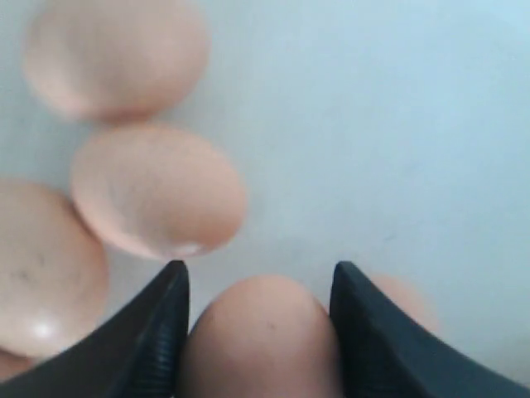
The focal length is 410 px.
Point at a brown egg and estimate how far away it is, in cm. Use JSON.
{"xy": [263, 342], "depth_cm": 8.9}
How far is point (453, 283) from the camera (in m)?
0.184
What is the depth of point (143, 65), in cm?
13.4
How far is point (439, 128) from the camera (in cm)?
18.7
